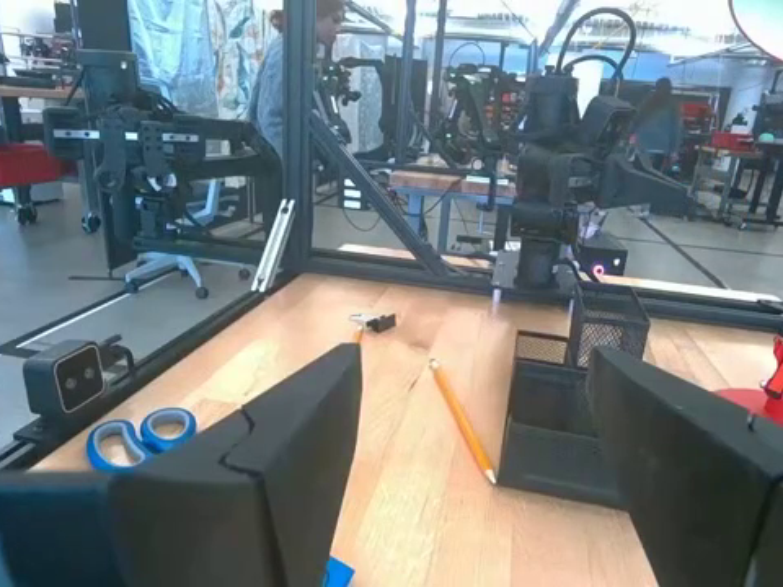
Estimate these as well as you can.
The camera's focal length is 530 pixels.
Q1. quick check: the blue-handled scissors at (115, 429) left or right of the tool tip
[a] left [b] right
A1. a

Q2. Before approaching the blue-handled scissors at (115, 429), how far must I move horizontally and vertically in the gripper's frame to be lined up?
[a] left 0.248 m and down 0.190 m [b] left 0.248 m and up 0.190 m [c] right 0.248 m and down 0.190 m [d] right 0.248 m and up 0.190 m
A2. a

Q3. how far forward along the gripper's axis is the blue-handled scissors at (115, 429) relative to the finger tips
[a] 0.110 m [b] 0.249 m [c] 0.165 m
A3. b

